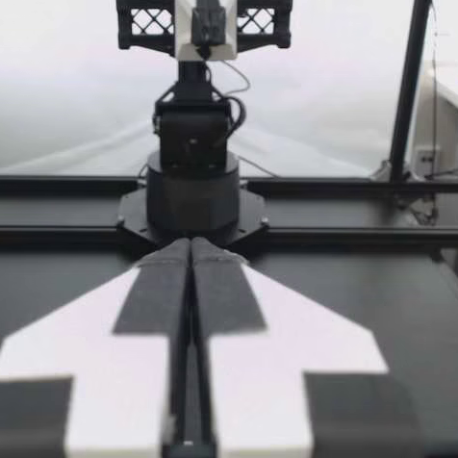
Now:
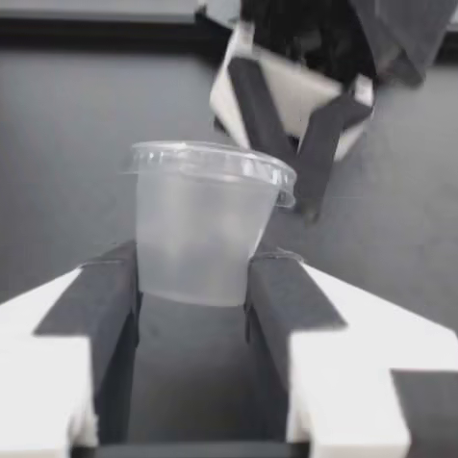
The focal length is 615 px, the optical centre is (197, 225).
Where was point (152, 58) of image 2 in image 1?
[88, 256]
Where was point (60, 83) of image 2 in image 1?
[26, 276]
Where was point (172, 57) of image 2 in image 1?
[102, 255]
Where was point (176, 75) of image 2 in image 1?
[106, 268]
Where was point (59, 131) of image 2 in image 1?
[31, 310]
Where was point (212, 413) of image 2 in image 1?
out of view
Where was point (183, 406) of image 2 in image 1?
out of view
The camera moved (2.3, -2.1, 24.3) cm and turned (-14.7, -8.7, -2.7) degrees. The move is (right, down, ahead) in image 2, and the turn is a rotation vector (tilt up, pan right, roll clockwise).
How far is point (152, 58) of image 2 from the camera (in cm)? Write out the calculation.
In image 1: (88, 256)
Lens distortion: small
Without the rotation = (88, 256) rotated by (14.7, 8.7, 2.7) degrees = (184, 94)
Shift in y = 94 − 58 = 36 px
Pixels from centre = 94 − 225 = -131 px
Depth = (focal length × move down − pixels from centre × move ahead) / shift = (615 × (-2.1) − (-131) × 24.3) / 36 = (-1291.5 − (-3183.3)) / 36 = 1891.8 / 36 = 52.5 cm
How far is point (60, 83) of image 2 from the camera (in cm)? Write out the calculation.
In image 1: (26, 276)
Lens distortion: small
Without the rotation = (26, 276) rotated by (14.7, 8.7, 2.7) degrees = (124, 112)
Shift in x = 124 − 60 = 64 px
Pixels from centre = 124 − 197 = -73 px
Depth = (focal length × move right − pixels from centre × move ahead) / shift = (615 × 2.3 − (-73) × 24.3) / 64 = (1414.5 − (-1773.9)) / 64 = 3188.4 / 64 = 49.8 cm
